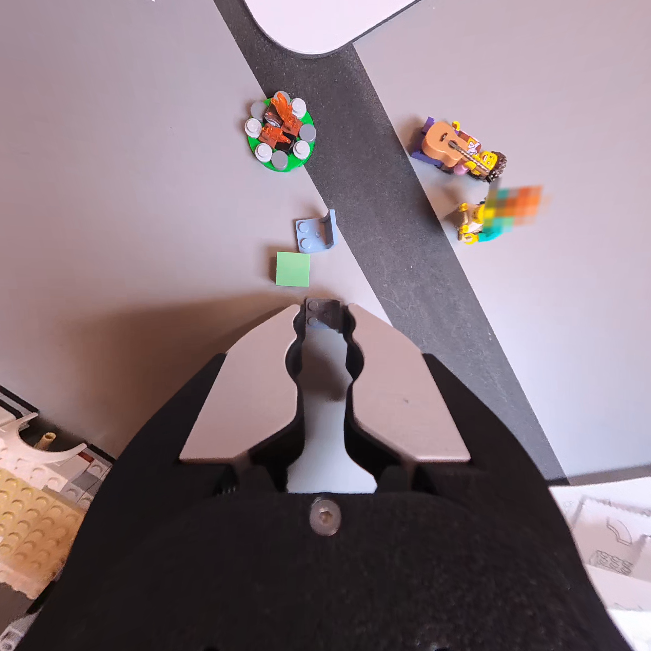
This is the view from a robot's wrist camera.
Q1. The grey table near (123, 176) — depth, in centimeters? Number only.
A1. 13.3

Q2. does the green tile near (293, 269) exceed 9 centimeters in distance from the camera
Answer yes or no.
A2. yes

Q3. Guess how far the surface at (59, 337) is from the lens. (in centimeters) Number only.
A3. 14.2

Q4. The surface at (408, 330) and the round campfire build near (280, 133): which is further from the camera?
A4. surface at (408, 330)

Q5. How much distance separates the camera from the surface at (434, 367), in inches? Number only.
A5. 3.5

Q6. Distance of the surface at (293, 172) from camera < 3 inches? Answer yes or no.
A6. no

